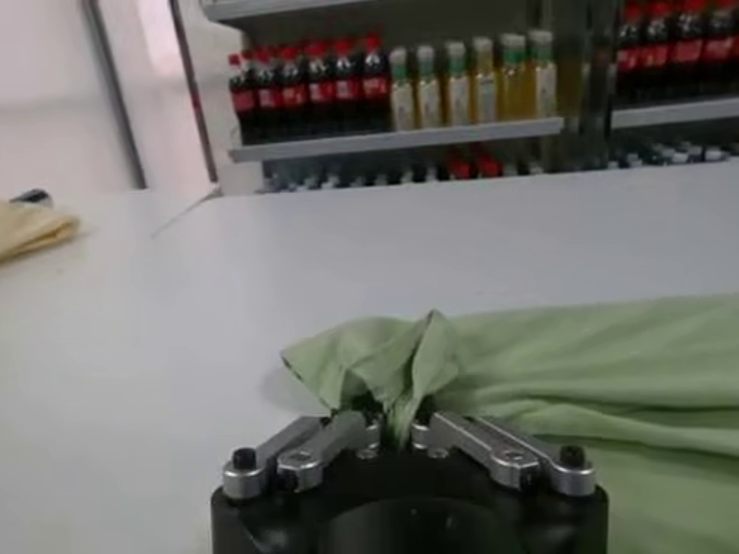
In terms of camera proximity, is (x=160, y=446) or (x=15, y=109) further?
(x=15, y=109)

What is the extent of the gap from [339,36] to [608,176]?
3.379 feet

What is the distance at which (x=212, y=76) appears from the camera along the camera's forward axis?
1.298 meters

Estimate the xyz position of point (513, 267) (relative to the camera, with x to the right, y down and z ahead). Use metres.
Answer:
(0.096, -0.006, 0.331)

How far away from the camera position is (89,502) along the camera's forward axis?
0.195 metres

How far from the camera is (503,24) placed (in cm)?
125.3

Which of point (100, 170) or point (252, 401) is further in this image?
point (100, 170)

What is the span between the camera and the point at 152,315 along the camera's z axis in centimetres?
32.8

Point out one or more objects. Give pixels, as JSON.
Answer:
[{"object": "fabric", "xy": [384, 353]}]

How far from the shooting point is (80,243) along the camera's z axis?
0.474 m

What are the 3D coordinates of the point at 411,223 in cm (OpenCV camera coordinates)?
(3.5, -4.5, 41.9)

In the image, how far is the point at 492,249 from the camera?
358mm

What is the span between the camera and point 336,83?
1.189 meters

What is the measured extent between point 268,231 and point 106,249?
0.152 m

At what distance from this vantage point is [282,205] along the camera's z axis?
49.9 centimetres

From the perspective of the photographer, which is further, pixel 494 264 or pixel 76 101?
pixel 76 101

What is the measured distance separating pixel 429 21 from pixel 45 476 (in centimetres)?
134.9

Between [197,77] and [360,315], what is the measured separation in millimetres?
1175
